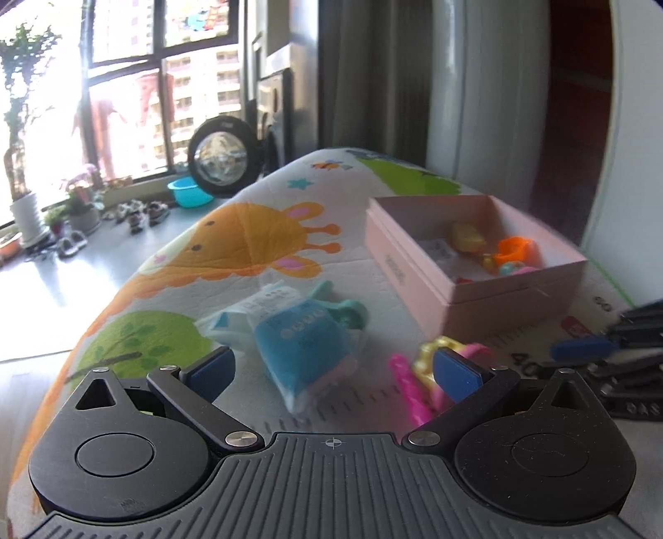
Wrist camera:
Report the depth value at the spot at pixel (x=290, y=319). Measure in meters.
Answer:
Around 0.218 m
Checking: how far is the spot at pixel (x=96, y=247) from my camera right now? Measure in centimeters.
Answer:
Around 154.1 cm
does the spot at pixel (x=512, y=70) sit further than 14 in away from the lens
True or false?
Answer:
True
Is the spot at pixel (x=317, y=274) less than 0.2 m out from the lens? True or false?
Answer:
False
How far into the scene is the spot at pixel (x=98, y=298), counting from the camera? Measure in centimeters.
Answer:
Around 114.8 cm
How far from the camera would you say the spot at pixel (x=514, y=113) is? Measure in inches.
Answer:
Around 22.3 in
